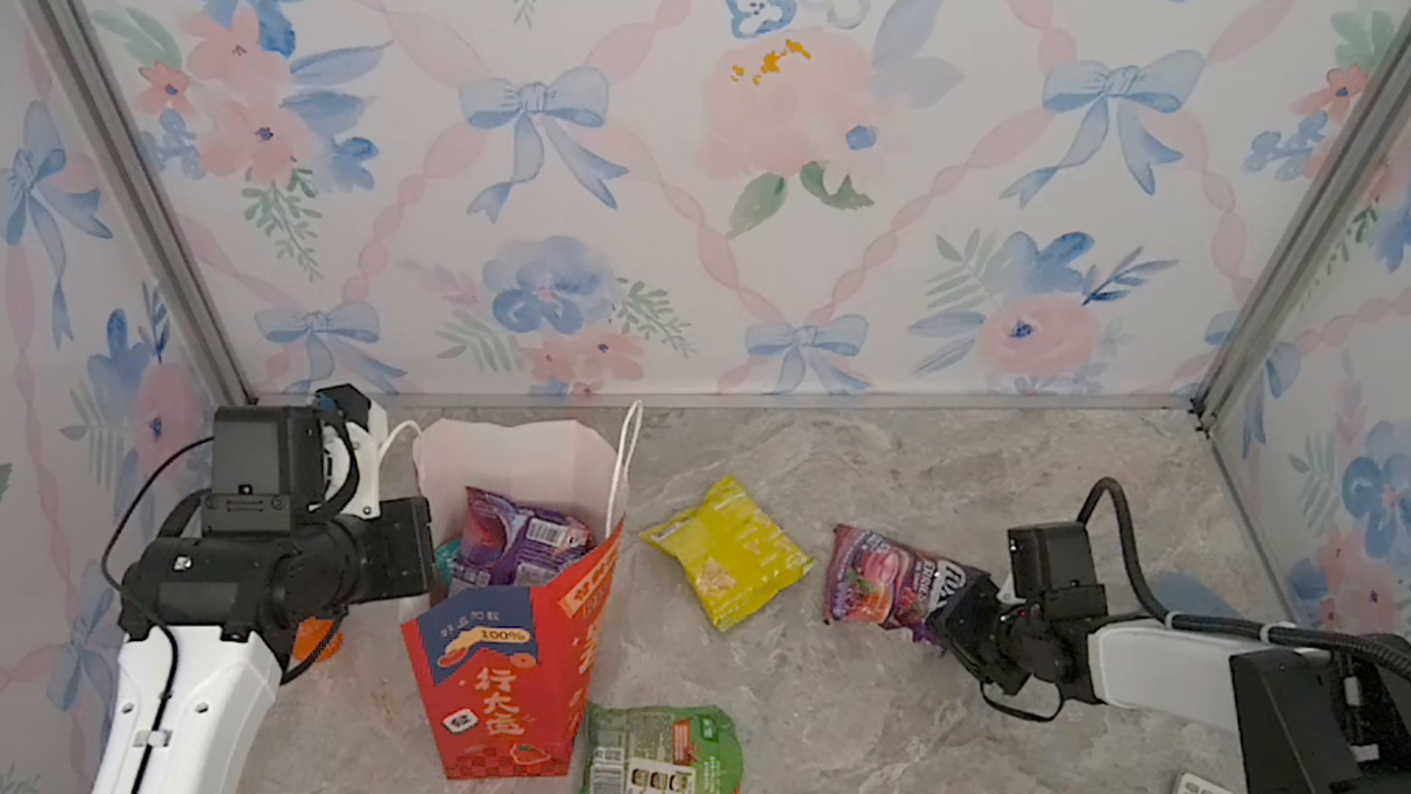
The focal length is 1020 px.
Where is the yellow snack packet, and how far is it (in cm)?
(734, 555), 106.0 cm
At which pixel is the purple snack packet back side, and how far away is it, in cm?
(503, 545), 86.9 cm
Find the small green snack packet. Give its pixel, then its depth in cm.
(676, 770), 93.4 cm
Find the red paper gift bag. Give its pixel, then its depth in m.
(502, 667), 0.816 m
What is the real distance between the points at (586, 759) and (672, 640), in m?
0.16
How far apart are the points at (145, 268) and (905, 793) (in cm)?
93.3
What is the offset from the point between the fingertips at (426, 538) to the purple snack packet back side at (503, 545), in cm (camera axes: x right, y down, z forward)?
4.6, 0.8, 8.5
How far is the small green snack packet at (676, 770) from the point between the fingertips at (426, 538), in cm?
32.8
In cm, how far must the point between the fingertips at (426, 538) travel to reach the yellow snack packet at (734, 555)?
37.7
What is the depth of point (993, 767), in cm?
94.1
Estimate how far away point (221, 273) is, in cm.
112.3
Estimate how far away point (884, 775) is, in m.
0.94
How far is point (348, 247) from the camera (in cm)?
110.5
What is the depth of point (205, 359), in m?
1.17
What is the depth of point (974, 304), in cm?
116.7
